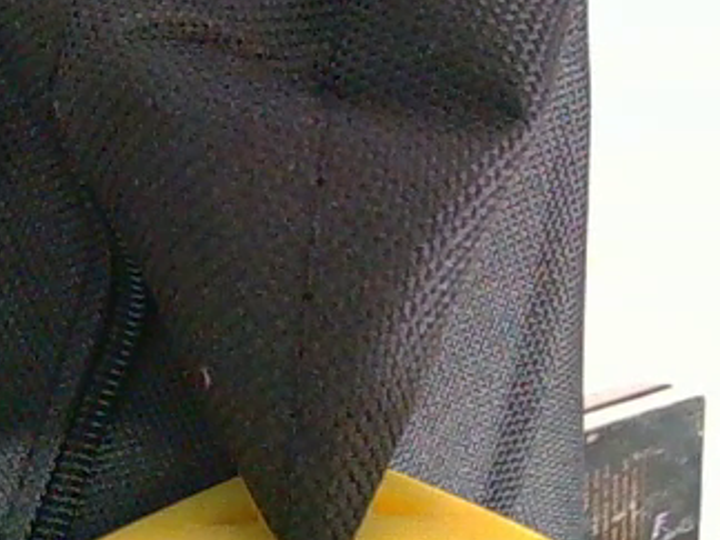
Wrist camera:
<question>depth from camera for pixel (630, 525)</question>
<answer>Depth: 48.4 cm.</answer>
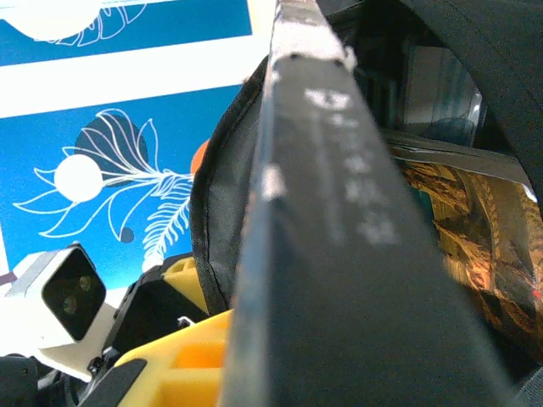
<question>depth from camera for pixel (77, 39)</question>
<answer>Depth: 72.3 cm.</answer>
